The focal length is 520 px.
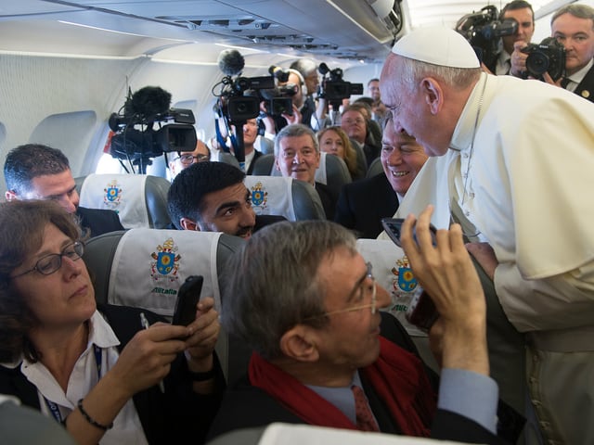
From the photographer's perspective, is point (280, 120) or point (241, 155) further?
point (280, 120)

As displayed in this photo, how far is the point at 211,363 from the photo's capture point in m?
1.70

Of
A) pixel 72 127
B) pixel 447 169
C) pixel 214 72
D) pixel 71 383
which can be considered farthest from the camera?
pixel 214 72

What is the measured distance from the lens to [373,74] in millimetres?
18906

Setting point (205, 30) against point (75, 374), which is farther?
point (205, 30)

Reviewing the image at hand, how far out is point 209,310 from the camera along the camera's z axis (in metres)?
1.66

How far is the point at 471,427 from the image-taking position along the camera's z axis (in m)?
1.04

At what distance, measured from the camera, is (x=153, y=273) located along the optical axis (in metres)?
2.05

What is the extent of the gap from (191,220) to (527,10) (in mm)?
3623

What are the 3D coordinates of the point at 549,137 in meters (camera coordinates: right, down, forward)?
(0.75, -0.25, 1.55)

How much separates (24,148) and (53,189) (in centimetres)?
29

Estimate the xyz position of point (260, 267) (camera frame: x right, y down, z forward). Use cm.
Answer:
(-9, 11, 132)

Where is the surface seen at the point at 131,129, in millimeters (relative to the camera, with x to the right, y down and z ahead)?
(-1369, -771, 4301)

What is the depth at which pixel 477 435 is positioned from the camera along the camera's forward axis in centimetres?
102

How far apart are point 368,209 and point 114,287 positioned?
5.55 feet

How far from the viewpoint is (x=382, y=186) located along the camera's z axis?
3264 millimetres

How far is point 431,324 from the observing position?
1.47 metres

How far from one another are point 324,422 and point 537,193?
2.95 feet

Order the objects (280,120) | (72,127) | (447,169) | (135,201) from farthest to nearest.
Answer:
1. (280,120)
2. (72,127)
3. (135,201)
4. (447,169)

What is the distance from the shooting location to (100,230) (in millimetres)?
3334

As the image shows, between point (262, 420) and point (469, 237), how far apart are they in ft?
3.62

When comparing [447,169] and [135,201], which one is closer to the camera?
[447,169]
